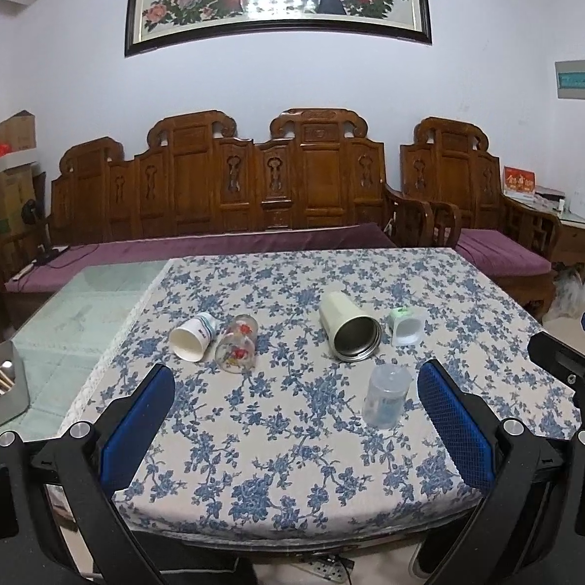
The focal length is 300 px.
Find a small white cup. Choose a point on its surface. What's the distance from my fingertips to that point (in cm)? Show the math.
Where the fingertips would meet: pixel (296, 358), depth ≈ 13.1 cm
Small white cup: pixel (189, 341), depth ≈ 50.6 cm
Forward = object depth - fingertip depth = 50.6 - 13.1 = 37.5 cm
Right of the fingertips ≈ -19.0 cm
Down from the fingertips ≈ 7.5 cm
Straight-line distance = √(forward² + right² + down²) = √(37.5² + (-19.0)² + 7.5²) = 42.7 cm
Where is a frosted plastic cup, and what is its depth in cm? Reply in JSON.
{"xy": [389, 383], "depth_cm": 35.7}
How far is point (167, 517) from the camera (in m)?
0.26
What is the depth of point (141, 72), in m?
1.29
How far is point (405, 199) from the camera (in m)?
1.23
